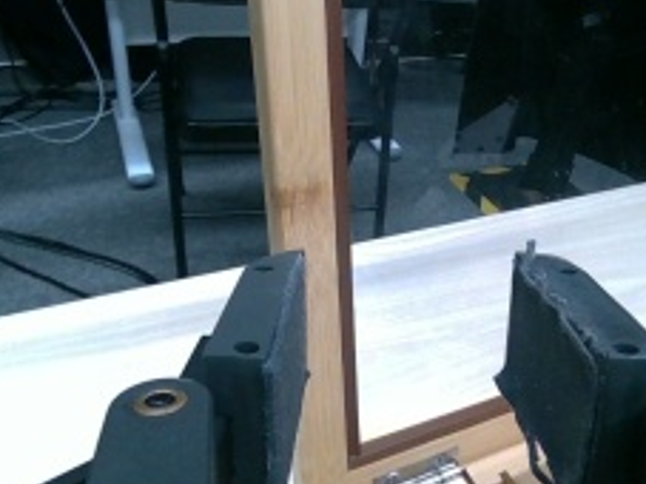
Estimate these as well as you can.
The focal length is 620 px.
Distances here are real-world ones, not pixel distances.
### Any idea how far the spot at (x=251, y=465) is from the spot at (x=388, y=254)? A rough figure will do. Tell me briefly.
Somewhere around 5 in.

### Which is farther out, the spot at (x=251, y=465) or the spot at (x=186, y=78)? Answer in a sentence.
The farther one is the spot at (x=186, y=78).

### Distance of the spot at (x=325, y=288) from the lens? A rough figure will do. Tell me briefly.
Around 8 in.

